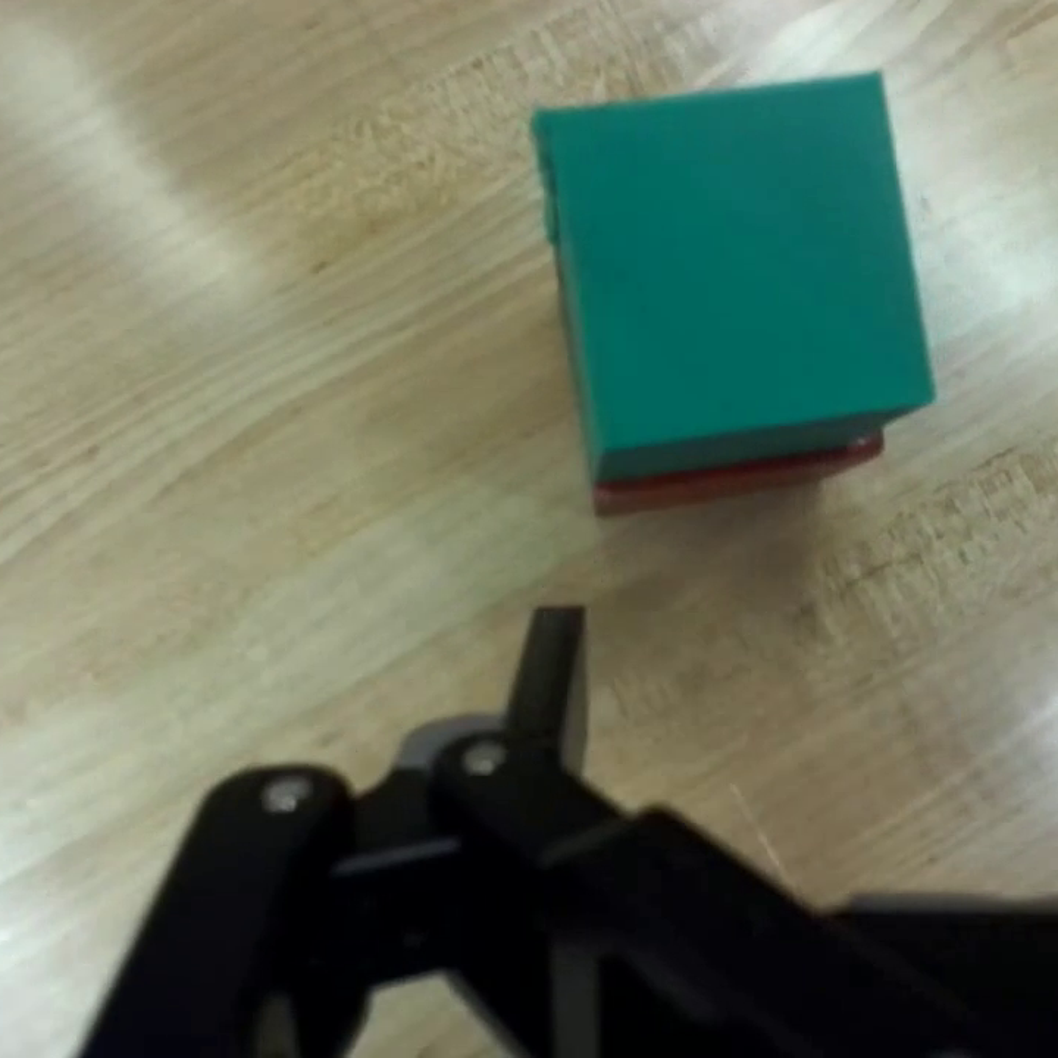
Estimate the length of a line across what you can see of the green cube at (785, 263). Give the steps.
True size ≈ 4.5 cm
Edge pixels: (565, 300), (908, 243)
Size in pixels = √((908 - 565)² + (300 - 243)²) = 348 px
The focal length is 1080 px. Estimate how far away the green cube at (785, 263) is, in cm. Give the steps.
Distance = focal length · true size / size in pixels = 1080 · 4.5 / 348 = 14.0 cm
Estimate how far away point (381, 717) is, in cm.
22.5
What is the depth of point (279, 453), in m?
0.225
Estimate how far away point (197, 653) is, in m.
0.223
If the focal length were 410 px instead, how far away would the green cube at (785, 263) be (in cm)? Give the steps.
Distance = focal length · true size / size in pixels = 410 · 4.5 / 348 = 5.3 cm
